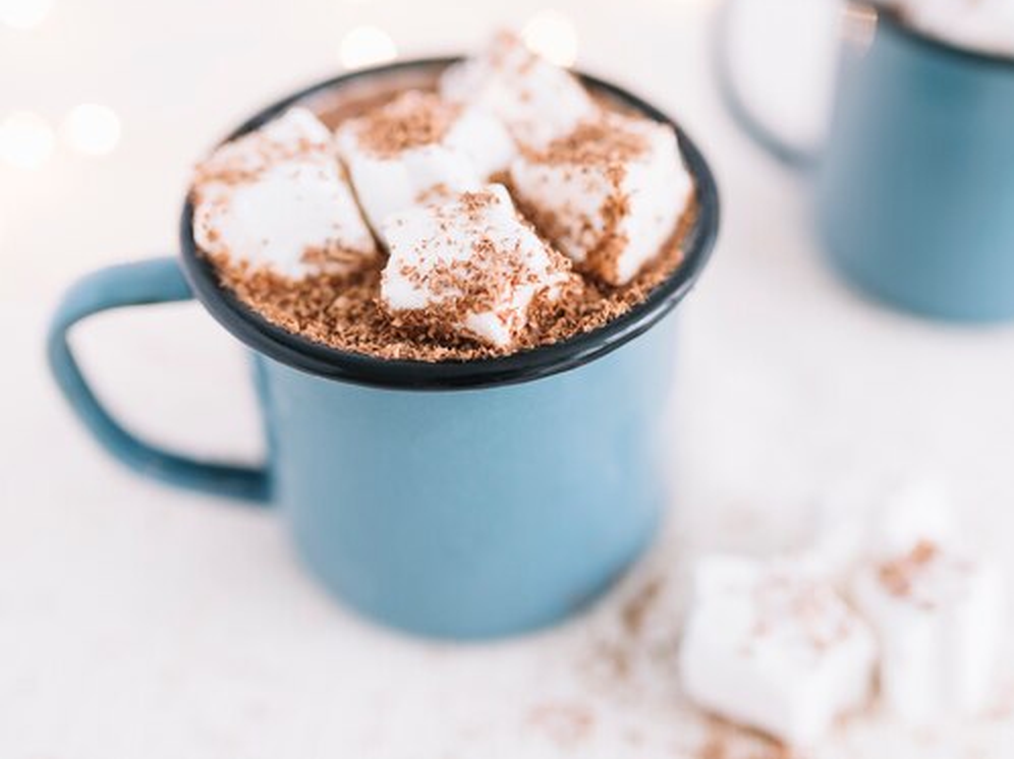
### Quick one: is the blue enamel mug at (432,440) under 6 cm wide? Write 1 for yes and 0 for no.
0

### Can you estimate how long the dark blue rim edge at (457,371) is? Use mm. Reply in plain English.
The object referred to as the dark blue rim edge at (457,371) is roughly 74 mm long.

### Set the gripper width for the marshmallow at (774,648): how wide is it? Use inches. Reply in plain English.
The real width of the marshmallow at (774,648) is roughly 1.1 in.

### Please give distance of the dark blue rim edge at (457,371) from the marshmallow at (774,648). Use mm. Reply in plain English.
The estimated distance from the marshmallow at (774,648) to the dark blue rim edge at (457,371) is 74 mm.

